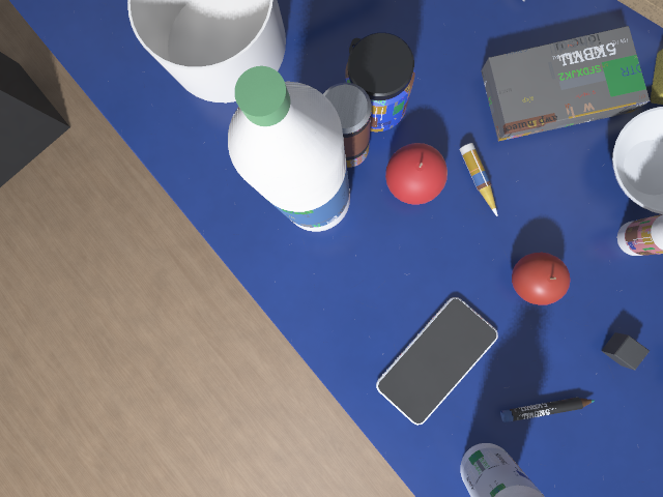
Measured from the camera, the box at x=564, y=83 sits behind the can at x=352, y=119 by 0.09 metres.
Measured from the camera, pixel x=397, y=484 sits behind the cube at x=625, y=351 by 0.72 metres.
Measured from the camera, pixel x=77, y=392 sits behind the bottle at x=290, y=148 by 1.01 metres.
